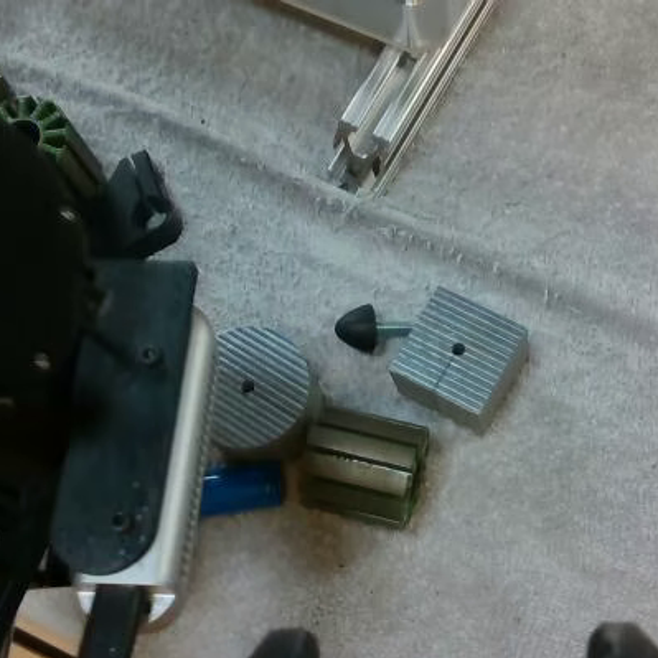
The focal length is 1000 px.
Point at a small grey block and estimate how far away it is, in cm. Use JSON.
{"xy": [464, 353], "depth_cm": 37.6}
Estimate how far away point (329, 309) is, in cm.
41.5
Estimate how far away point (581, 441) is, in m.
0.390
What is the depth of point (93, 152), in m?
0.445
